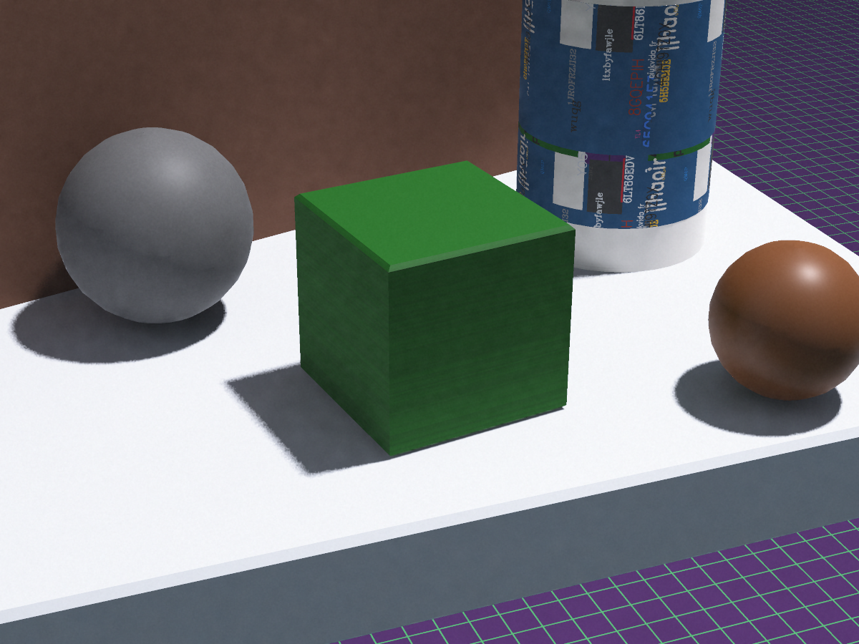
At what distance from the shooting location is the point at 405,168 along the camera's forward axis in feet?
1.758

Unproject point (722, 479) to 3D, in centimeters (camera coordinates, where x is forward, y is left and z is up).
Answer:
(39.2, -7.5, -4.0)

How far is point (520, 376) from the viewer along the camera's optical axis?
399 mm

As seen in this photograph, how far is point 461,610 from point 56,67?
196 millimetres

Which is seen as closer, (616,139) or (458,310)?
(458,310)

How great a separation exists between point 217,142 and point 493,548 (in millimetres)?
179

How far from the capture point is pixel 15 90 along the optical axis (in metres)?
0.440

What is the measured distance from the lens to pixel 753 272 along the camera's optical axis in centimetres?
39.9

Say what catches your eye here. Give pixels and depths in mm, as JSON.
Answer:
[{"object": "cube", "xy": [434, 303], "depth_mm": 376}]

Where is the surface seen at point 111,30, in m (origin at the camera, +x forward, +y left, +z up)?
(0.451, 0.093, 0.085)

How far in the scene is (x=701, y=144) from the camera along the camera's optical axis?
48.1cm

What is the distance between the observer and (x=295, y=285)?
1.573 feet

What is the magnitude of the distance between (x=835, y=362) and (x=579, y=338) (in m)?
0.081

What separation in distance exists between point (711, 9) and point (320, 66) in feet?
0.414

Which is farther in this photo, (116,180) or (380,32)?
(380,32)

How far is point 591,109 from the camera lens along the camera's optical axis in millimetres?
466

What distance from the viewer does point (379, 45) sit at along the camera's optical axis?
1.673ft

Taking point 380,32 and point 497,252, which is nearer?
point 497,252
